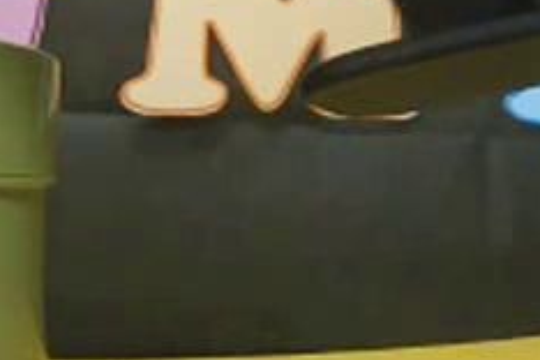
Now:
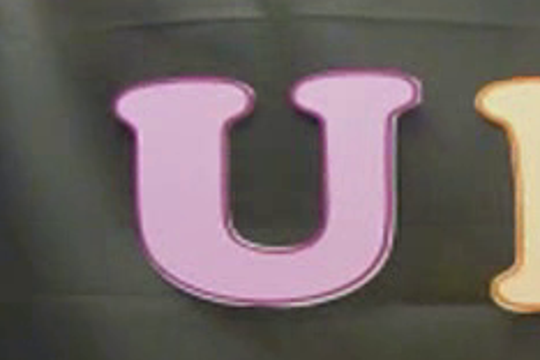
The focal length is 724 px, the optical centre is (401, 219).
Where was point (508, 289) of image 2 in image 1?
[136, 93]
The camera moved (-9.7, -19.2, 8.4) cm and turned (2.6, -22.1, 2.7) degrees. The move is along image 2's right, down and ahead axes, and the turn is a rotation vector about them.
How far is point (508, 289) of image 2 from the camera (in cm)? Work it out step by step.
In image 1: (136, 93)
Lens distortion: too large to triangulate
Depth by eye ≈ 73.4 cm
